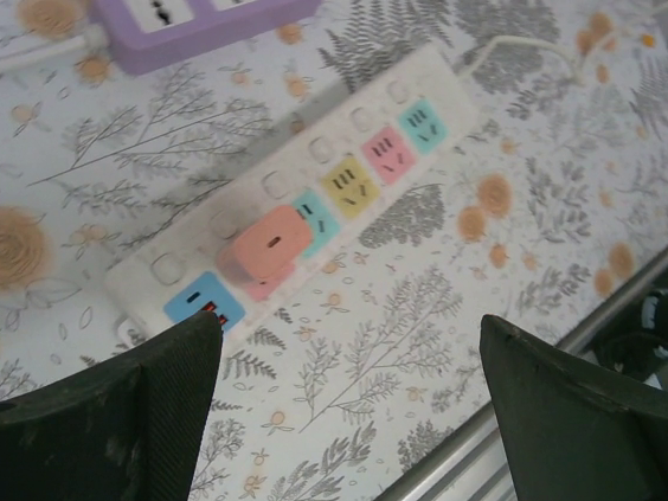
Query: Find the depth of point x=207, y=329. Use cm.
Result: about 13.4 centimeters
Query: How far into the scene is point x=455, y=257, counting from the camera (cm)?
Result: about 38.5 centimeters
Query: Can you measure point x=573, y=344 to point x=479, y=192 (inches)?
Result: about 6.8 inches
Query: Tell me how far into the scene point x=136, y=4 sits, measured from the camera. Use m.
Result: about 0.275 meters
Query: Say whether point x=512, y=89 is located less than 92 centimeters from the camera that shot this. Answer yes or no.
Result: yes
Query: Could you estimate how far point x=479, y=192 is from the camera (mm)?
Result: about 408 millimeters
